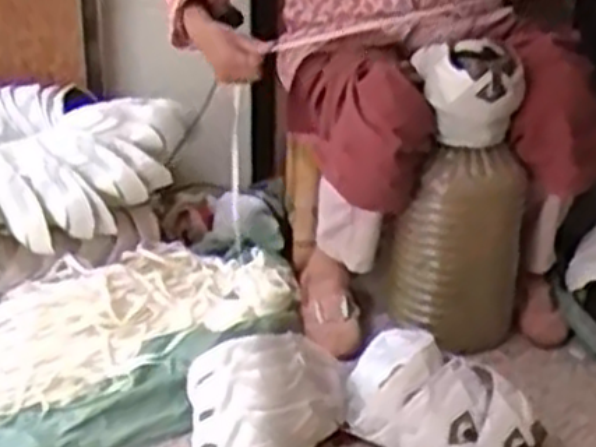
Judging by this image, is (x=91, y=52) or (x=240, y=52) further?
(x=91, y=52)

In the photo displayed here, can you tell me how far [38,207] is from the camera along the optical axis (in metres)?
1.595

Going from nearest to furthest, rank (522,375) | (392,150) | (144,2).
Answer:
1. (392,150)
2. (522,375)
3. (144,2)

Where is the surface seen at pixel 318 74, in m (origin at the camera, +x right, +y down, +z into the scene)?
(0.031, -0.219, 1.547)

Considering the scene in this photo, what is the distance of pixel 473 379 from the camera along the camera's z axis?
1.332 metres

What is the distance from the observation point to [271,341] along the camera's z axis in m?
1.390

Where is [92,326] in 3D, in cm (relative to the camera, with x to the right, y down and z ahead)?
(-30.8, 15.4, 158.6)

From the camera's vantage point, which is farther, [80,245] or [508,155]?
[80,245]

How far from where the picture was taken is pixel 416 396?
4.336 ft

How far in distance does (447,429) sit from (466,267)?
0.326 metres

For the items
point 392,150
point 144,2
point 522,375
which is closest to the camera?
point 392,150

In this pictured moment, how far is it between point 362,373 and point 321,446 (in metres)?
0.142

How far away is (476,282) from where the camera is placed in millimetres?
1579

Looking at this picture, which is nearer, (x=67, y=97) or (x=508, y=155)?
(x=508, y=155)

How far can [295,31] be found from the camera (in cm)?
165.4

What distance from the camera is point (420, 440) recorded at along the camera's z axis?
130.8 centimetres

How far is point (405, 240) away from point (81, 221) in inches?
19.35

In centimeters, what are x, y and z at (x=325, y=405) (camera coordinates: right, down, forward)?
(3.6, 23.5, 135.2)

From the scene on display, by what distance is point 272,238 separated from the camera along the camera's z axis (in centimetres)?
178.5

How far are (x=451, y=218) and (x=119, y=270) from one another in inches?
20.28

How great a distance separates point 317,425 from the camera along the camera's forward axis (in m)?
1.303

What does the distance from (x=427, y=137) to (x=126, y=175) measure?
473 mm

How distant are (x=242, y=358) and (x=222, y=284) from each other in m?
0.297
